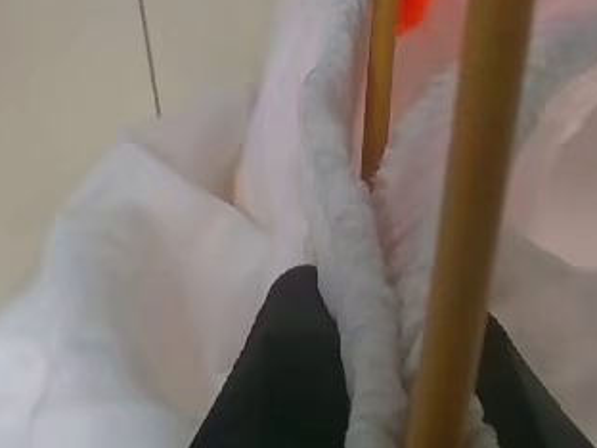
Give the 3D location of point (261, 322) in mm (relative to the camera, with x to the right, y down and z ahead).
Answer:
(-3, 9, 69)

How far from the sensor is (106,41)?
13.07 inches

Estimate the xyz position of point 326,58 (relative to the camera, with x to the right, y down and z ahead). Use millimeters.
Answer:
(3, -20, 91)

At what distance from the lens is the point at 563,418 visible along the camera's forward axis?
0.06m

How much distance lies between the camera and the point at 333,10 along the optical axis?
95 mm

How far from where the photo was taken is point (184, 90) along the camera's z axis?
296mm

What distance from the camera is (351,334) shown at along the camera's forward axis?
0.07 m

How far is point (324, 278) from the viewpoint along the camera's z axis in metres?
0.07

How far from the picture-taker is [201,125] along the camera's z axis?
0.23 meters

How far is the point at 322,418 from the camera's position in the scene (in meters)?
0.06

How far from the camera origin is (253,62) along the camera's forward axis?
27.3 cm

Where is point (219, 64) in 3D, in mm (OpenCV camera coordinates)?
(-30, -60, 285)
